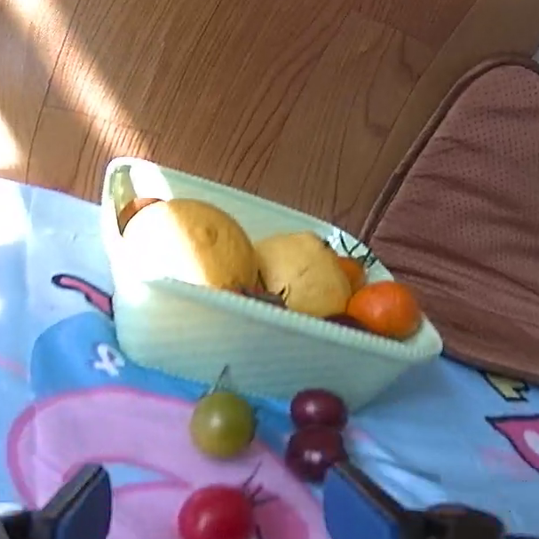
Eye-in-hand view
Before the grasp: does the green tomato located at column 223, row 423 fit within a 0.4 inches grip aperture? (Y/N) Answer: N.
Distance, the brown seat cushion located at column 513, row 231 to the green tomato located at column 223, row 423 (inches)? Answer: 17.7 inches.
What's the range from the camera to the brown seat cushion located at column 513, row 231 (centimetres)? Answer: 58.8 centimetres.
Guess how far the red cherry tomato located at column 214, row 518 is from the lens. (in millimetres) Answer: 213 millimetres.
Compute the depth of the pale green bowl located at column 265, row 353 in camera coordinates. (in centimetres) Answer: 29.6 centimetres.
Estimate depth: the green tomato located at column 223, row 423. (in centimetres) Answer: 25.6 centimetres.
